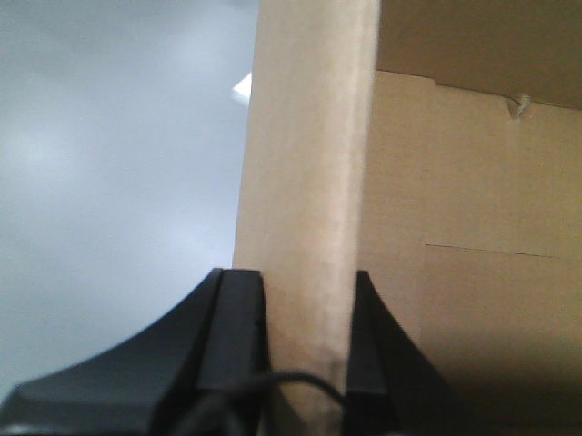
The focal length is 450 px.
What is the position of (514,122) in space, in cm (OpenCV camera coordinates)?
(18.8, -5.9, 36.4)

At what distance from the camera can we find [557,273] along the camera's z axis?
0.356 meters

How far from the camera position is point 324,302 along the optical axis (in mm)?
79

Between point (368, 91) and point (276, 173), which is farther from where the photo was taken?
point (276, 173)

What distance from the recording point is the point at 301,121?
0.104 m

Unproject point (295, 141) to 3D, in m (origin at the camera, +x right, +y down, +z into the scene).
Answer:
(0.004, -0.013, 0.108)

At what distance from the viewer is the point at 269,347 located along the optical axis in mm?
94

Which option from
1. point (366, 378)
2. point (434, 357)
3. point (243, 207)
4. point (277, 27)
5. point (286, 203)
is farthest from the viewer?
point (434, 357)

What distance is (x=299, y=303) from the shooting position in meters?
0.086

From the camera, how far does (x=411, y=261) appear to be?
330mm

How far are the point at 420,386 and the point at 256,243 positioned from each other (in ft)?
0.246

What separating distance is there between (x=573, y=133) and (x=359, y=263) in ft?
0.713

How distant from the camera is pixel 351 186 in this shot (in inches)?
3.16

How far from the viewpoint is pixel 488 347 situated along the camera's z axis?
1.093 feet

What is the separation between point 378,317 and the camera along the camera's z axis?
0.300ft

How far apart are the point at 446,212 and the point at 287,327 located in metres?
0.280

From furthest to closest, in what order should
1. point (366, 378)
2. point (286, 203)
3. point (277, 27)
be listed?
point (277, 27) → point (286, 203) → point (366, 378)

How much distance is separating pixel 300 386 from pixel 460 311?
0.289 m

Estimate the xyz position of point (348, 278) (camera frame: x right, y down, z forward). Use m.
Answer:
(0.012, 0.014, 0.079)

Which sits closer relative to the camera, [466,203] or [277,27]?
[277,27]

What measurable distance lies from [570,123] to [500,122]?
6.6 centimetres

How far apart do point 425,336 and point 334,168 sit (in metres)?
0.280
